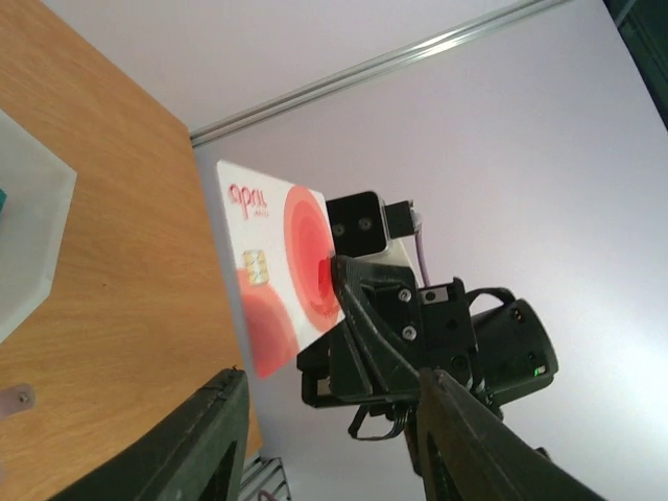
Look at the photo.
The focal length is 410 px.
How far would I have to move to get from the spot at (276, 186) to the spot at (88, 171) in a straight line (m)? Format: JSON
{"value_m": 0.521}
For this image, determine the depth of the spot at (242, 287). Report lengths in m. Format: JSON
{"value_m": 0.094}
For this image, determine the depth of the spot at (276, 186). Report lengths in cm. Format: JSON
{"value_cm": 12.4}
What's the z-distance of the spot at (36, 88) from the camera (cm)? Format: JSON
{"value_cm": 49.7}
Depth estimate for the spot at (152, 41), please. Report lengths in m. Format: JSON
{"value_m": 0.685}
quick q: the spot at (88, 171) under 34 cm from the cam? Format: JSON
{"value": false}
